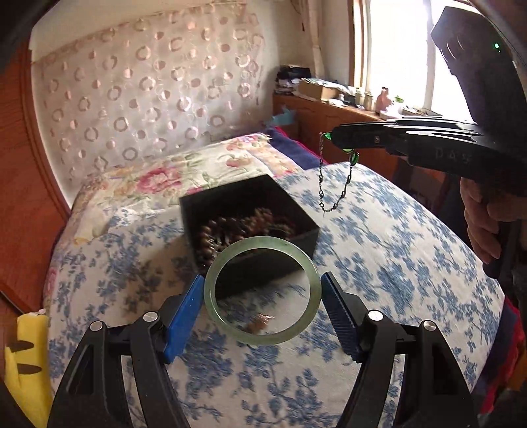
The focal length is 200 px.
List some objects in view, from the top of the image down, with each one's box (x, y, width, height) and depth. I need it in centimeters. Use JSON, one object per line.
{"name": "cardboard box", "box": [298, 79, 43, 22], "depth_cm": 147.0}
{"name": "pink figurine", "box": [375, 87, 18, 27], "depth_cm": 111.6}
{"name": "wooden cabinet", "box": [273, 95, 126, 85], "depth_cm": 158.4}
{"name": "floral quilt", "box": [44, 133, 258, 175], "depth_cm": 93.6}
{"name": "black box", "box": [180, 175, 139, 125], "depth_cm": 18.7}
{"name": "small pink-brown object", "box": [243, 313, 30, 21], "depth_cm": 18.3}

